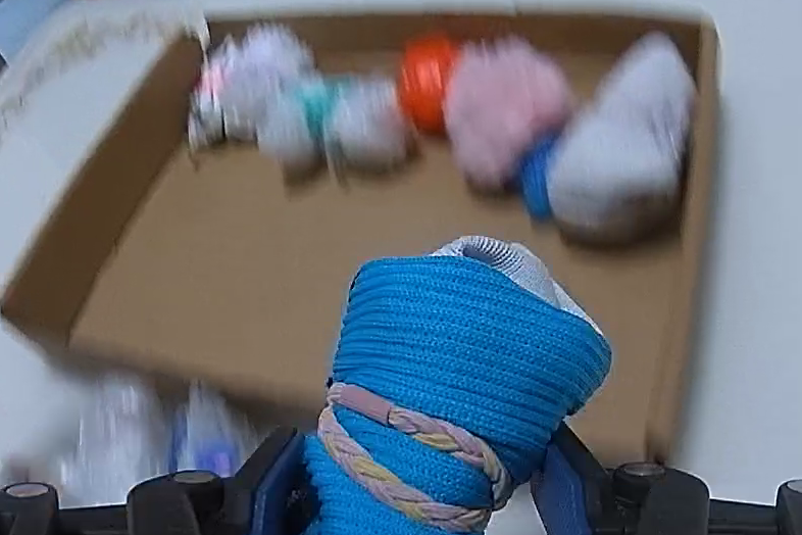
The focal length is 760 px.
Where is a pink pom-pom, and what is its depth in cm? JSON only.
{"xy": [510, 97], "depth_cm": 30.5}
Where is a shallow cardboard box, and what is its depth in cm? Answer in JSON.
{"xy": [176, 263], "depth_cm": 34.9}
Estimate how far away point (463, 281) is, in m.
0.116
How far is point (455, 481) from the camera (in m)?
0.113
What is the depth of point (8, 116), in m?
0.510
